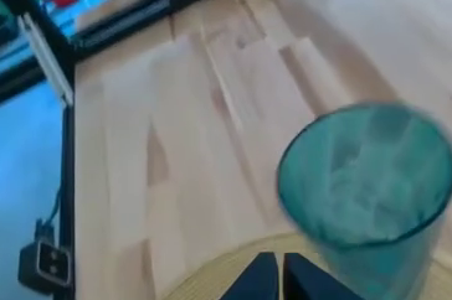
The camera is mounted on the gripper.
1. In which direction and by how much should the end effector translate sideways to align with the blue-green cup at pixel (369, 198)?
right 7.2 centimeters
2. Find the depth of the blue-green cup at pixel (369, 198).
27.4 centimeters
